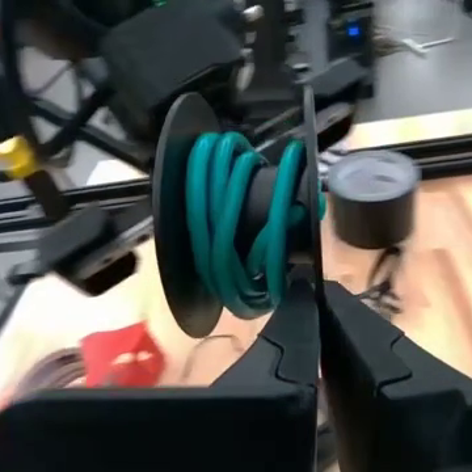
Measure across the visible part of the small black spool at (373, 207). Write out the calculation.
Actual size ≈ 12.2 cm
Opposite edges: (373, 151), (373, 248)
Size in pixels = 248 - 151 = 97 px
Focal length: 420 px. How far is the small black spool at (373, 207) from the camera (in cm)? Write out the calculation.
Distance from the camera = focal length × actual size / size in pixels = 420 × 12.2 / 97 = 52.8 cm
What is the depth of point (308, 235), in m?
0.11
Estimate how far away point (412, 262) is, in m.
0.48
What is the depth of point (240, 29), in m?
0.18
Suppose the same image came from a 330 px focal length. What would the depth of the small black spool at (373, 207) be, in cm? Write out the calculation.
Distance from the camera = focal length × actual size / size in pixels = 330 × 12.2 / 97 = 41.5 cm
